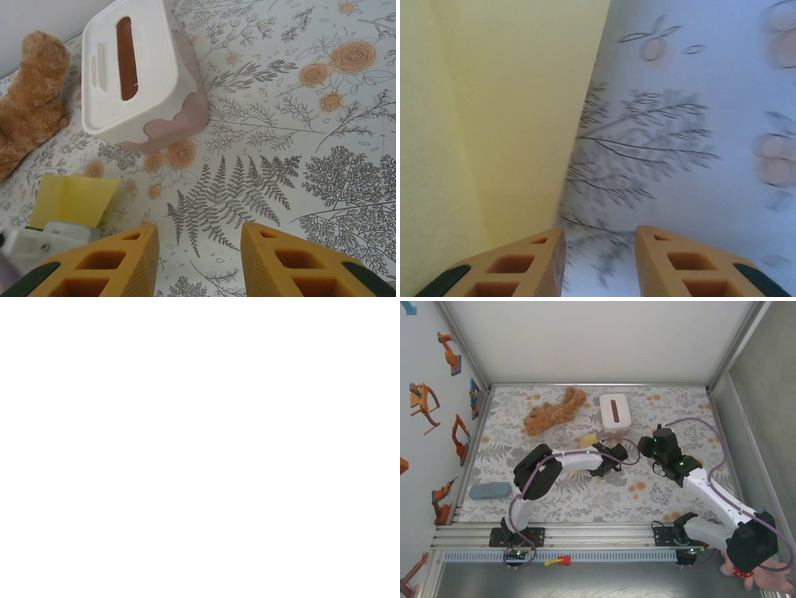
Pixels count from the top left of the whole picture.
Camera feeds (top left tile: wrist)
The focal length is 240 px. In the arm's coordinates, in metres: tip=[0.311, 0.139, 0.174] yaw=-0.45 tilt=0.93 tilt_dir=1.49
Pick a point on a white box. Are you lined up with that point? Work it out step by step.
White box: at (136, 68)
Where the gripper would land if it went straight down: (275, 242)
Offset right in the image ≈ -0.109 m
Offset up in the image ≈ 0.175 m
Image right, in the arm's axes = (cos(yaw), sin(yaw)) = (cos(-0.45), sin(-0.45)) = (0.900, -0.435)
Image up, in the arm's axes = (-sin(yaw), cos(yaw)) = (0.435, 0.900)
Move = offset right × image right + offset up × image up = -0.109 × (0.900, -0.435) + 0.175 × (0.435, 0.900) = (-0.022, 0.205) m
New position = tip + move = (0.311, 0.139) + (-0.022, 0.205) = (0.289, 0.344) m
Length of the move = √((-0.022)² + 0.205²) = 0.206 m
Lined up (within 0.02 m)? 0.206 ≥ 0.02, so no
